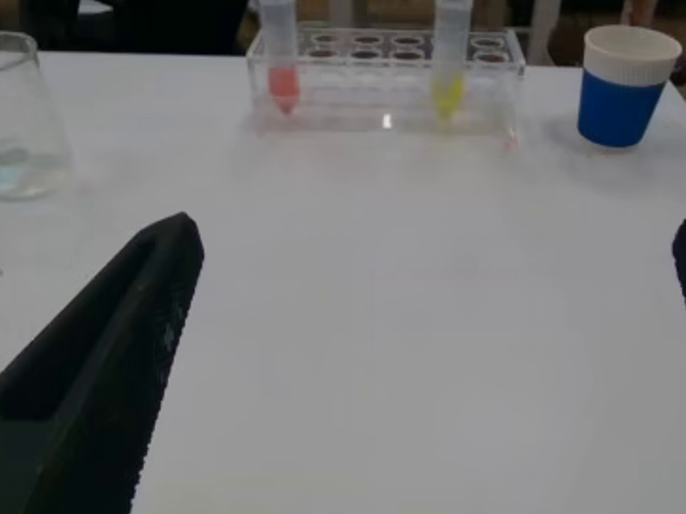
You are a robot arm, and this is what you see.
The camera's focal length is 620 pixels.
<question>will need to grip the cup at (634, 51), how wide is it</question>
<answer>The real width of the cup at (634, 51) is roughly 0.064 m.</answer>
